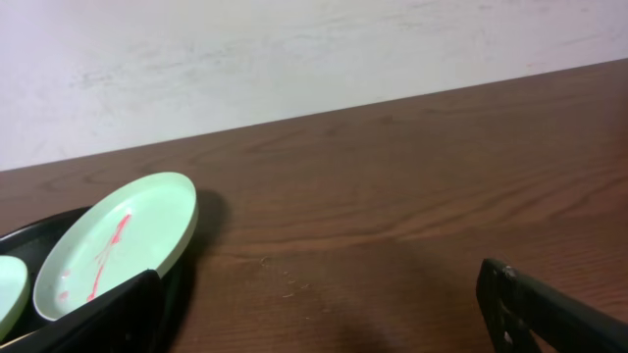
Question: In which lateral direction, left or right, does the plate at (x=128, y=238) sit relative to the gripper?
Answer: left

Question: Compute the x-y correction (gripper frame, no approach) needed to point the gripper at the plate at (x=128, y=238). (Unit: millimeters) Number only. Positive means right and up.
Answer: -214, -149

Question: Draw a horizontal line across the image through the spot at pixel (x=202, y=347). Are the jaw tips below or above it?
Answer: above

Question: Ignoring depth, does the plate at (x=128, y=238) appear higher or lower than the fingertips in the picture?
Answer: higher

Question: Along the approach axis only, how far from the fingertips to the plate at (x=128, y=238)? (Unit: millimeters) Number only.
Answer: 230

